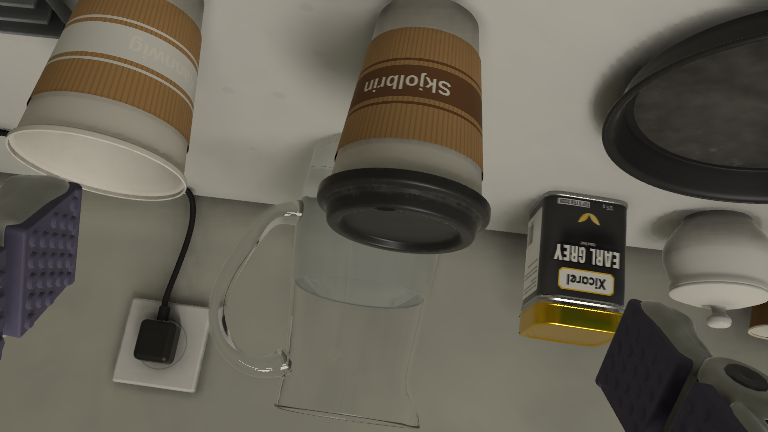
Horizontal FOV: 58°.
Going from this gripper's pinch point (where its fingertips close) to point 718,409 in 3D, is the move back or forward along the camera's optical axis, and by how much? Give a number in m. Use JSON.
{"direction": "back", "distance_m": 0.032}

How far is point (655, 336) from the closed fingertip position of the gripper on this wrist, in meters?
0.06

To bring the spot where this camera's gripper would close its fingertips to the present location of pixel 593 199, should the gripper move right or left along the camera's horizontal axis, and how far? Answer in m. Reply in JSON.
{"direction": "right", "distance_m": 0.185}

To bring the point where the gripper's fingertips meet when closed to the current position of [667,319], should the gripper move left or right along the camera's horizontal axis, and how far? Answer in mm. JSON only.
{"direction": "right", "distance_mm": 64}

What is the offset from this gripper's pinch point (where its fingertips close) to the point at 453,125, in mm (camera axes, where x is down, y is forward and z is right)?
(-60, 189, 40)

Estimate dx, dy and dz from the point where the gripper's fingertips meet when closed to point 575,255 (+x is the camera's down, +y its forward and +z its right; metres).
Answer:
(0.017, 0.426, 0.165)

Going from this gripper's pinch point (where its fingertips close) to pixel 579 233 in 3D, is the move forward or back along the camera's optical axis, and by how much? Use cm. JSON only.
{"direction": "forward", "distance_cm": 43.2}

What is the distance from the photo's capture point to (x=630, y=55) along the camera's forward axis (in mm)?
393

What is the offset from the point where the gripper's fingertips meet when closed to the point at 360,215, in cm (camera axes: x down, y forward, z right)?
(-1.6, 20.2, -0.6)

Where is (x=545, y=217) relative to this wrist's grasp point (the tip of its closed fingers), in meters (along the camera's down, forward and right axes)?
(-0.014, 0.443, 0.144)

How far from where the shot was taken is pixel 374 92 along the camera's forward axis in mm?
347

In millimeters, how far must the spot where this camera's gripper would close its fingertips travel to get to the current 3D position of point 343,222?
214

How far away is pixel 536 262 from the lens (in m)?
0.59

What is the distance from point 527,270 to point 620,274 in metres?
0.08

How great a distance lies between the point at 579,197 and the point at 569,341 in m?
0.13

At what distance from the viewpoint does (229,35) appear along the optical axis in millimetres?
432

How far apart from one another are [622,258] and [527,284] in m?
0.08

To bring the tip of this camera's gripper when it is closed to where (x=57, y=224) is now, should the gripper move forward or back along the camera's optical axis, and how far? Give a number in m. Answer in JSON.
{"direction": "back", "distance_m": 0.022}

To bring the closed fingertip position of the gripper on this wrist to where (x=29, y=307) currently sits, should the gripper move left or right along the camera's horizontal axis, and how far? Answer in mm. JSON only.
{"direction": "left", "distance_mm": 57}

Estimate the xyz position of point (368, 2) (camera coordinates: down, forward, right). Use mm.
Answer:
(-117, 380, -9)
